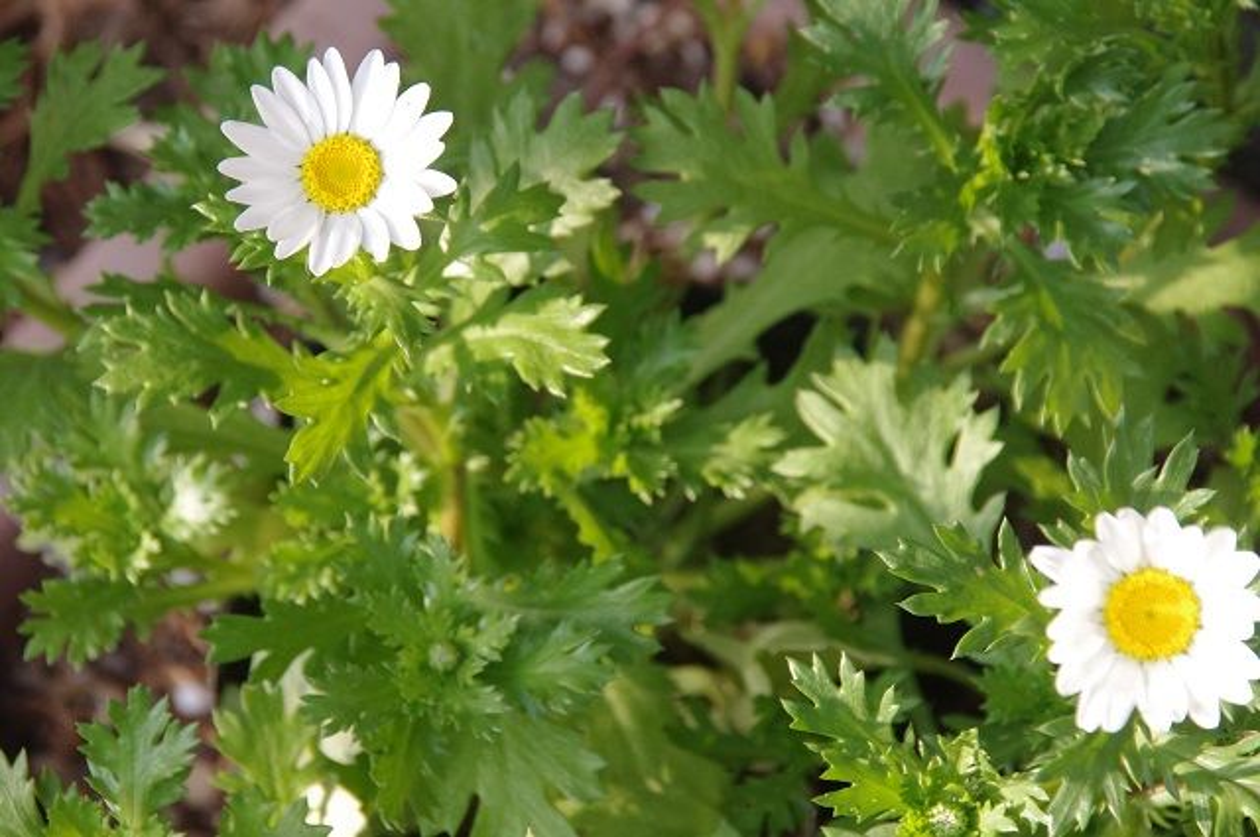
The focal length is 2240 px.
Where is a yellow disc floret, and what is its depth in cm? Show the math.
Location: (1152, 615)
Endpoints: (1103, 615), (1197, 615)
Apparent span = 1197 - 1103 = 94 px
True span ≈ 1.2 cm
Distance = focal length * true span / apparent span = 2240 * 1.2 / 94 = 28.6 cm
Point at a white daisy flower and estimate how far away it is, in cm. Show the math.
Location: (337, 162)
Endpoints: (229, 199), (449, 119)
Apparent span = sqrt((449 - 229)^2 + (199 - 119)^2) = 234 px
True span ≈ 3.0 cm
Distance = focal length * true span / apparent span = 2240 * 3.0 / 234 = 28.7 cm
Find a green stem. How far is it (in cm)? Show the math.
Location: (441, 461)
Endpoints: (418, 404), (463, 546)
Apparent span = sqrt((463 - 418)^2 + (546 - 404)^2) = 149 px
True span ≈ 2.3 cm
Distance = focal length * true span / apparent span = 2240 * 2.3 / 149 = 34.6 cm
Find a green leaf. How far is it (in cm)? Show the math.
Location: (739, 174)
Endpoints: (636, 132), (890, 237)
Apparent span = sqrt((890 - 636)^2 + (237 - 132)^2) = 275 px
True span ≈ 4.4 cm
Distance = focal length * true span / apparent span = 2240 * 4.4 / 275 = 35.8 cm
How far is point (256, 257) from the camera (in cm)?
29.0
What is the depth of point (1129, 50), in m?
0.328
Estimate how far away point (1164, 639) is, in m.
0.276
